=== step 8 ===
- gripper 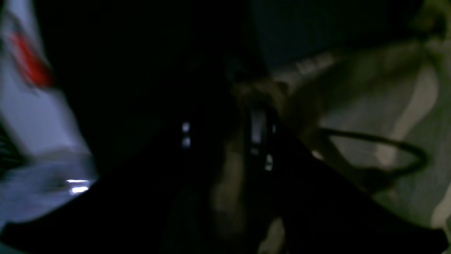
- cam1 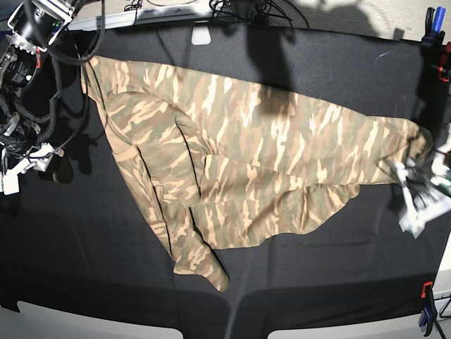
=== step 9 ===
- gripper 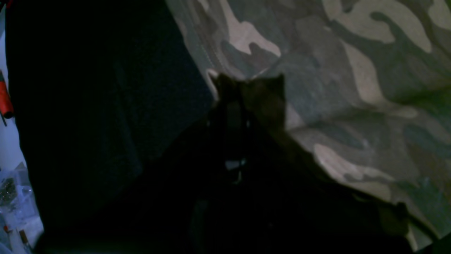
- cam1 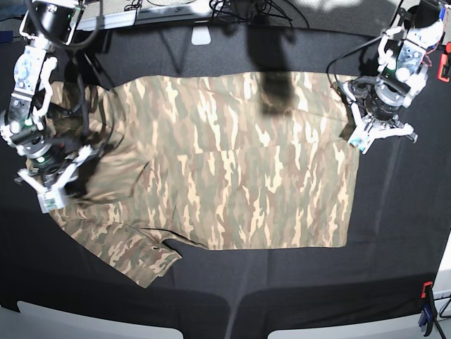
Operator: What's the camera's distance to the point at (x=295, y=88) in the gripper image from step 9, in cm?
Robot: 11.5
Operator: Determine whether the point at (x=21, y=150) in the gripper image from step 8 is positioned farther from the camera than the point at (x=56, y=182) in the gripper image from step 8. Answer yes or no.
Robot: yes
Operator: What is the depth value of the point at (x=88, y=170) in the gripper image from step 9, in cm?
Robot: 20.8
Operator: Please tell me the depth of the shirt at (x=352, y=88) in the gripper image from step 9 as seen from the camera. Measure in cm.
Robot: 10.5
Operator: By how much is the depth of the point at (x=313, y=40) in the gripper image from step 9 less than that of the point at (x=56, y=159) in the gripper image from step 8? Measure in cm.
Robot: 14.4
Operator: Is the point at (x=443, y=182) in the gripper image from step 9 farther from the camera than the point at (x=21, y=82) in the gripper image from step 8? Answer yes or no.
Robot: no
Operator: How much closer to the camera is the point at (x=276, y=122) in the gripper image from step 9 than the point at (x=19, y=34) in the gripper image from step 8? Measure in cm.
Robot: 11.4
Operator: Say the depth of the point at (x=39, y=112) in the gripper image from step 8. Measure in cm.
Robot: 26.1
